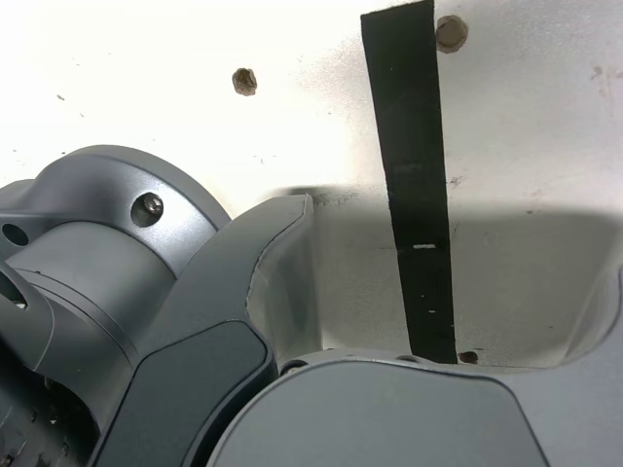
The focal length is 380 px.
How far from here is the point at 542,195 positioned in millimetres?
123

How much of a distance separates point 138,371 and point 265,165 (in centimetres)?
9.0

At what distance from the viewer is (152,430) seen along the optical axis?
5.9 centimetres

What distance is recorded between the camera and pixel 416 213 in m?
0.138

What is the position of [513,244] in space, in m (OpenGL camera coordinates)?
(0.074, -0.004, -0.136)

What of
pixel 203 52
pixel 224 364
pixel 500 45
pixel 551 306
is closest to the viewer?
pixel 224 364

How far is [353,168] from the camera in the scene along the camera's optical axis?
0.134m

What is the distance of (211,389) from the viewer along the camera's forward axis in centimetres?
6.3

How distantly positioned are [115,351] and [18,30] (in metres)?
0.119

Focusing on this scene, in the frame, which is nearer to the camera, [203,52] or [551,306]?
[203,52]

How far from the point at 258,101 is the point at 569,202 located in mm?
108

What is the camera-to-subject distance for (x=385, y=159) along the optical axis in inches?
5.07

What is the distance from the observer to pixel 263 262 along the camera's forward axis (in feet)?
0.297

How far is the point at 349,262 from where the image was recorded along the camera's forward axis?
6.20 inches

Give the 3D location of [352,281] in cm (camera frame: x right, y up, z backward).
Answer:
(1.9, -2.0, -16.3)

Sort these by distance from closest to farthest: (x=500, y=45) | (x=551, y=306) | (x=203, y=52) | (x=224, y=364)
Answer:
(x=224, y=364)
(x=500, y=45)
(x=203, y=52)
(x=551, y=306)

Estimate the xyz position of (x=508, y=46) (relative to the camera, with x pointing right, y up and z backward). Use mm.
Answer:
(55, 51, -103)

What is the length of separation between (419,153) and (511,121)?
2.8 cm

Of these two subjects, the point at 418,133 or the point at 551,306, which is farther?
the point at 551,306

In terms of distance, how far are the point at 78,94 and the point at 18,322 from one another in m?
0.089

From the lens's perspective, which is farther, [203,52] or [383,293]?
[383,293]

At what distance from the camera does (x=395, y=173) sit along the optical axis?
5.16 inches

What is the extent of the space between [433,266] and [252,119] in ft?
0.289
